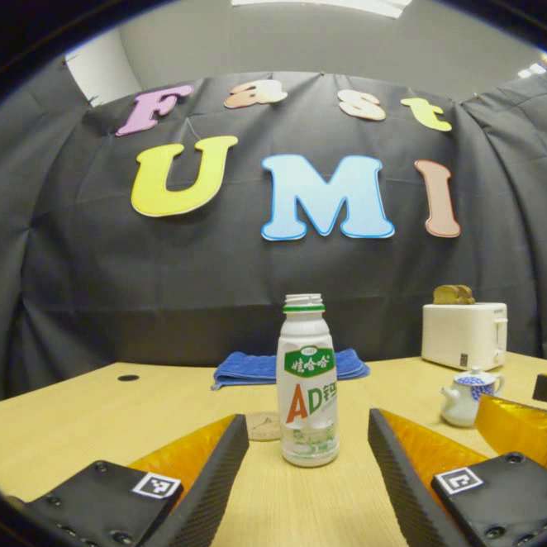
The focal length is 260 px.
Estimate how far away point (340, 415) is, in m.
0.394
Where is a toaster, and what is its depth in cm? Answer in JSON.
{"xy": [463, 327], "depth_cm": 54.1}
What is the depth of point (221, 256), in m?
0.692
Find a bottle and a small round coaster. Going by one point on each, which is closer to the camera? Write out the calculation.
Bottle: at (305, 373), depth ≈ 24.3 cm
Small round coaster: at (264, 430), depth ≈ 34.6 cm
Compare the depths: 24.3 < 34.6
Answer: bottle
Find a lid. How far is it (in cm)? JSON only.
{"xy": [302, 302], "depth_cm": 25.8}
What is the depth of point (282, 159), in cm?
70.5
